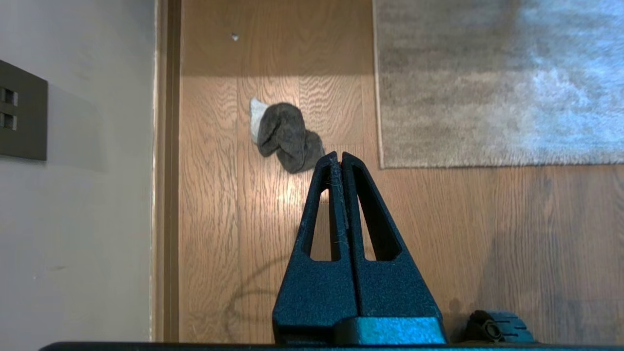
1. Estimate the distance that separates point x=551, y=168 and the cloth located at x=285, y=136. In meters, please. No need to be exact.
I get 0.54m.
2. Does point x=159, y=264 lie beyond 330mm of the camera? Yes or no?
Yes
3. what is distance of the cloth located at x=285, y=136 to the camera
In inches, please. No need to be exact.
It's about 22in away.
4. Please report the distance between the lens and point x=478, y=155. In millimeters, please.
Approximately 631mm.
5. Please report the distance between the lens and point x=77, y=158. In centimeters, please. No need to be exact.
It's 37cm away.
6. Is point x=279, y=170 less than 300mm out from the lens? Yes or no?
No
